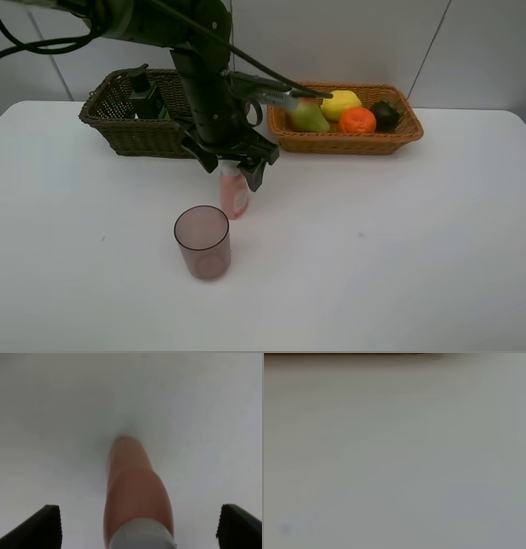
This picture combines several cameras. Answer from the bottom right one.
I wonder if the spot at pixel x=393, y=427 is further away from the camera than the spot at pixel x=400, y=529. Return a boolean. true
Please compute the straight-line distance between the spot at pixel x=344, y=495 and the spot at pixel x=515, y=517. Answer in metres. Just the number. 0.131
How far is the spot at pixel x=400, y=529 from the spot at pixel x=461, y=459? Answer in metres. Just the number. 0.080
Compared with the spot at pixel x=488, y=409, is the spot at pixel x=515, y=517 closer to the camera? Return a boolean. true
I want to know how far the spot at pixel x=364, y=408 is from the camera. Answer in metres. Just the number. 0.504
